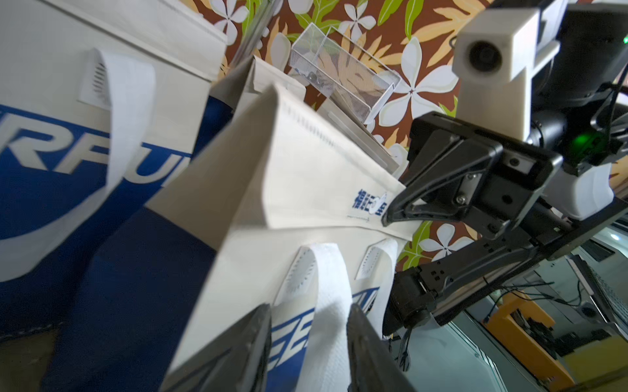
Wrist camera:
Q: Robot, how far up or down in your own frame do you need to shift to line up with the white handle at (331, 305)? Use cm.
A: 0.4 centimetres up relative to the gripper axis.
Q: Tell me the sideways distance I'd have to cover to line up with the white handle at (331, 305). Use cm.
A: 0.9 centimetres right, roughly.
